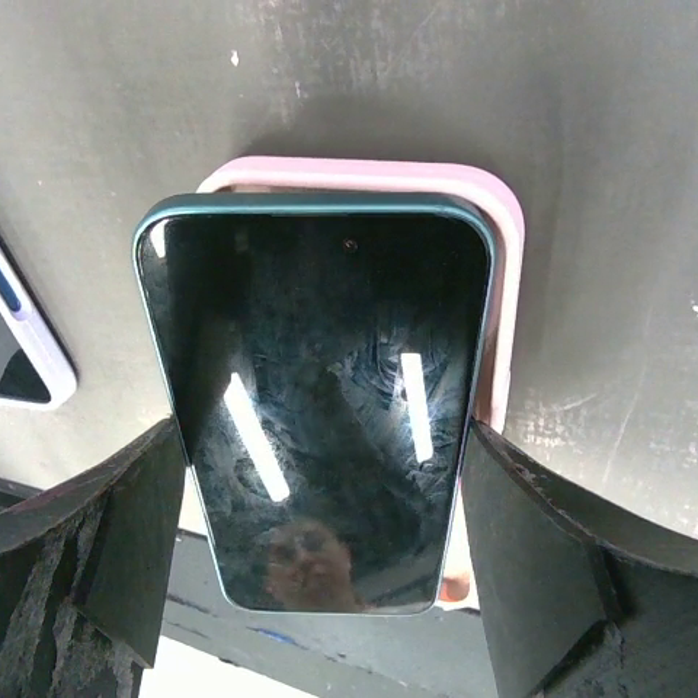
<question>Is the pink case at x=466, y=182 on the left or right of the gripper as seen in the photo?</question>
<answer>Confirmed: right.</answer>
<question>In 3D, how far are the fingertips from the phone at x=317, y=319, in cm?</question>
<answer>Around 3.9 centimeters to the phone at x=317, y=319.</answer>
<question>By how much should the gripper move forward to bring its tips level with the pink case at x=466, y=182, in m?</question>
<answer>0.015 meters in the pointing direction.</answer>
